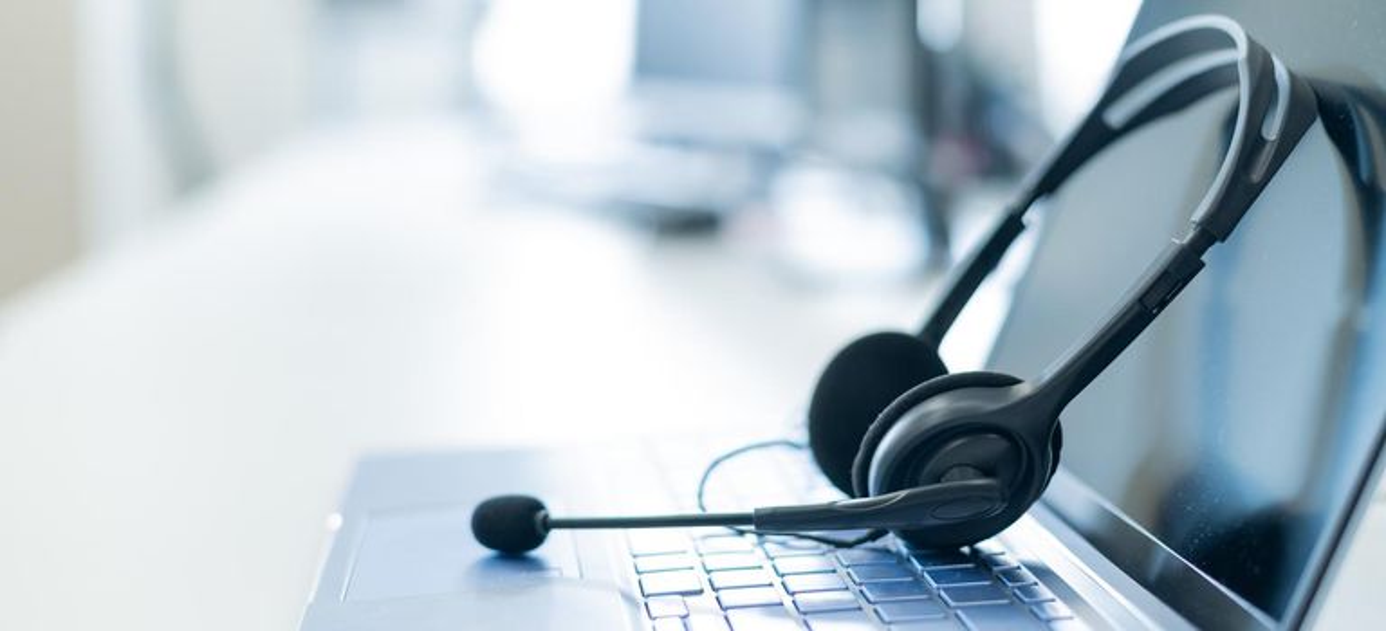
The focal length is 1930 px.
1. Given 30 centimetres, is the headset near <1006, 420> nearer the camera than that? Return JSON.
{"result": false}
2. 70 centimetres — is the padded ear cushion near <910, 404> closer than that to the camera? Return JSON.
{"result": true}
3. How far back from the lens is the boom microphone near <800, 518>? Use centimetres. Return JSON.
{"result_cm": 52.7}
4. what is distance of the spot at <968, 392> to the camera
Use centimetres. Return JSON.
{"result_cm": 51.1}
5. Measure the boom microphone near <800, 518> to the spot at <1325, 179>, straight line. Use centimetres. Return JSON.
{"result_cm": 16.8}
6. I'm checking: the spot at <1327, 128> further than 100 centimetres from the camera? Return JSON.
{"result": false}
